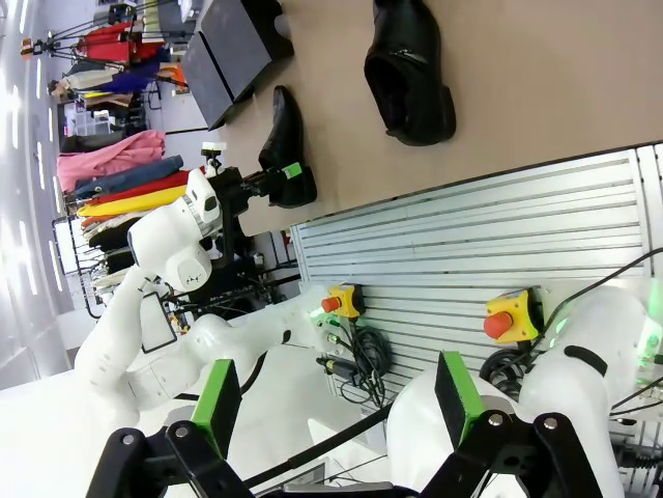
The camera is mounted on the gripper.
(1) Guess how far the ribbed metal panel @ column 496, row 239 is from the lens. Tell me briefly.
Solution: It's about 2.1 ft away.
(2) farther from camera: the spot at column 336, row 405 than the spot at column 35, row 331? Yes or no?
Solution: No.
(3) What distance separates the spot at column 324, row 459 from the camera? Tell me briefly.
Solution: It's roughly 3.9 ft from the lens.
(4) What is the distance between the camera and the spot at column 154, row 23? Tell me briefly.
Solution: 11.9 ft.
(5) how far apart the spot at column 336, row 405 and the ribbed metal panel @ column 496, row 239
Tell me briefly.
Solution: That's roughly 3.0 ft.
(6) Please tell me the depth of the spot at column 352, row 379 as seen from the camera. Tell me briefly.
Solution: Approximately 3.5 ft.
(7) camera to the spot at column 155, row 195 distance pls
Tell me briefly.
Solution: It's 6.4 ft away.
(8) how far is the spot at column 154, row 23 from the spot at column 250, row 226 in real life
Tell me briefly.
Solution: 13.6 ft
